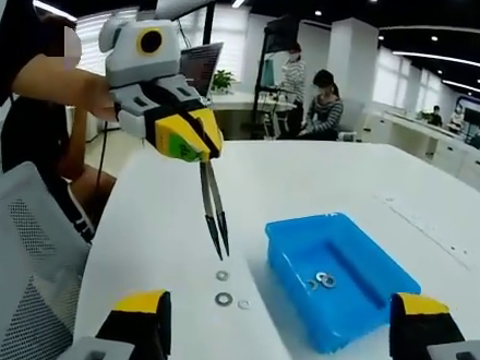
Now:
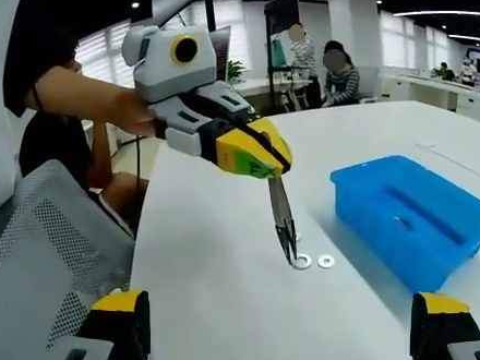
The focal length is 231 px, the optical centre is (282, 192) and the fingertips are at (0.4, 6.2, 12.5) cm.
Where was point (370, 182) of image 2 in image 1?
[305, 237]
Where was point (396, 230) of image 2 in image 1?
[312, 290]
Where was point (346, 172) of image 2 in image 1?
[281, 226]
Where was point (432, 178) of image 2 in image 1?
[367, 242]
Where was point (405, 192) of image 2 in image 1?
[341, 249]
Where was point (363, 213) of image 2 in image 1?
[288, 268]
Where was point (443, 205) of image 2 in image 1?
[371, 270]
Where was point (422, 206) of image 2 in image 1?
[354, 266]
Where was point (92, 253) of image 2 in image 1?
[51, 252]
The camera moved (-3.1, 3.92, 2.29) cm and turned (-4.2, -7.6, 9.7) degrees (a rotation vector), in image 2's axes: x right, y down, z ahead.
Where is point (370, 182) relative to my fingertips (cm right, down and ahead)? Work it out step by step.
Match in image 1: (305, 237)
Lens distortion: small
With the camera's turn undone = (305, 237) rotated by (4.2, 7.6, -9.7) degrees = (342, 213)
Shift in y = 213 − 182 = 31 px
Pixels from centre = 213 − 192 = 21 px
Depth = (focal length × move down − pixels from centre × move ahead) / shift = (231 × 3.92 − 21 × 2.29) / 31 = (905.52 − 48.09) / 31 = 857.43 / 31 = 27.7 cm
Right of the camera ≈ 11.1 cm
Down from the camera ≈ -1.2 cm
From the fingertips = (right, down, depth) − fingertips = (11.1, -1.2, 27.7) − (0.4, 6.2, 12.5) = (10.7, -7.4, 15.2) cm
Between the fingers? no
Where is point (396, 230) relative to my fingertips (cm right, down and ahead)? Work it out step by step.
Match in image 1: (312, 290)
Lens distortion: too large to triangulate
Depth ≈ 17.5 cm
Right of the camera ≈ 9.5 cm
Down from the camera ≈ 3.2 cm
From the fingertips = (right, down, depth) − fingertips = (9.5, 3.2, 17.5) − (0.4, 6.2, 12.5) = (9.1, -3.0, 5.0) cm
Between the fingers? no
